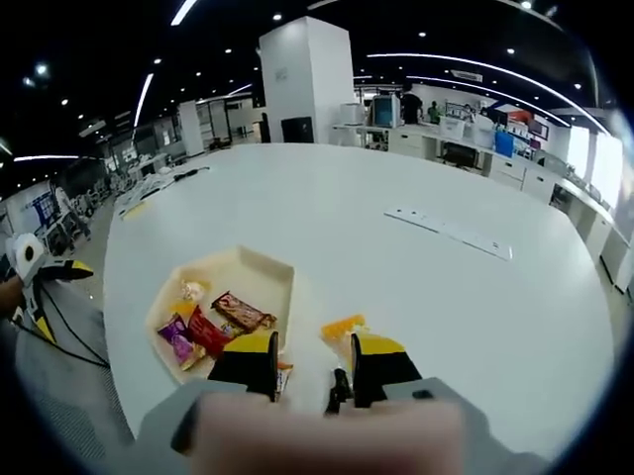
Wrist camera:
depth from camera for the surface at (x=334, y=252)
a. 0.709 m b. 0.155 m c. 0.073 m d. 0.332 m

d

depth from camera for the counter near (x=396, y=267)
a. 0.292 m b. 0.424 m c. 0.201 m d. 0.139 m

a

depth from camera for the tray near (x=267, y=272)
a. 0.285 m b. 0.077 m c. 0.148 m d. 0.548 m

a

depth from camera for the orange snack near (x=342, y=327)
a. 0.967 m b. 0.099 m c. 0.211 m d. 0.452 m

c

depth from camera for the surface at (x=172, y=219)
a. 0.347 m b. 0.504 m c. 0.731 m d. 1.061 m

b

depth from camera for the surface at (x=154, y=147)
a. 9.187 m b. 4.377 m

b

